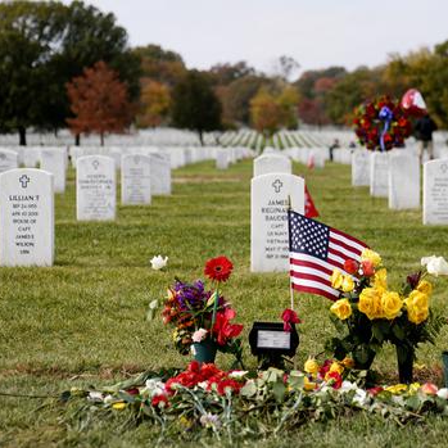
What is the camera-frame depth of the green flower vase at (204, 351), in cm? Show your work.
Edges: (191, 351), (217, 351)
Real size across the view ~ 19.1 cm
Apparent size = 217 - 191 = 26 px
Focal length ~ 890 px
Distance = focal length * real size / apparent size = 890 * 19.1 / 26 = 653.8 cm
